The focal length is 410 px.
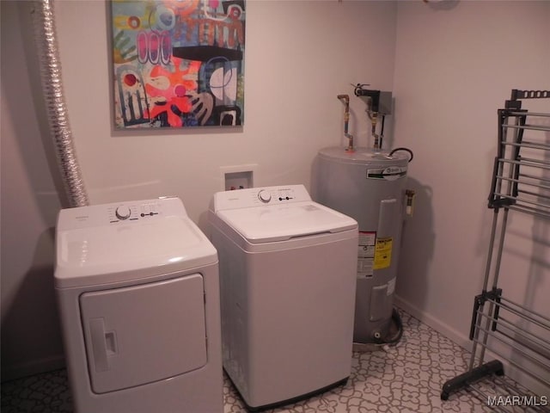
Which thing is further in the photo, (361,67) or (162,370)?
(361,67)

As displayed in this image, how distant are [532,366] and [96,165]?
2.30 metres

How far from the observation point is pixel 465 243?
224 cm

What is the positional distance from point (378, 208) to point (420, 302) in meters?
0.86

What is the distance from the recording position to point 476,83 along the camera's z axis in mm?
2086

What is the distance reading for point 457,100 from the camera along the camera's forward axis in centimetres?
219

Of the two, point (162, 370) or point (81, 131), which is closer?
point (162, 370)

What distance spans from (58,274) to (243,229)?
0.70m

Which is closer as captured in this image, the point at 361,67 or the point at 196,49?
the point at 196,49

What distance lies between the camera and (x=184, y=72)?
1.97 meters

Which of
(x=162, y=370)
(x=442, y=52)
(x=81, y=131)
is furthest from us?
(x=442, y=52)

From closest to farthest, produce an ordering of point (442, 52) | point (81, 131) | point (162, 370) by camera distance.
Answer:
point (162, 370)
point (81, 131)
point (442, 52)

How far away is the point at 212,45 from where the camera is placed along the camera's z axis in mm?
2008

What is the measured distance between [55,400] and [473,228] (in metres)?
2.24

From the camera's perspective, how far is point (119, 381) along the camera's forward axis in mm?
1344

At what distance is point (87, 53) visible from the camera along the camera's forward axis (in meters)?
1.80

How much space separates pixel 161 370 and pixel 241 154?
121cm

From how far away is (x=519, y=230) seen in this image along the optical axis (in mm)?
1946

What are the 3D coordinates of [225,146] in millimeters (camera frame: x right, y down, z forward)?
(-266, -321, 2182)

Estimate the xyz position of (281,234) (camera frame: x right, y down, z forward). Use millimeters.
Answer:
(26, 111, 1616)

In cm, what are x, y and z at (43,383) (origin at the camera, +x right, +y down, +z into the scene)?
(-113, 86, 198)

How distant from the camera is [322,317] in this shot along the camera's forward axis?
5.91 feet

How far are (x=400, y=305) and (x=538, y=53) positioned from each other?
1662 millimetres
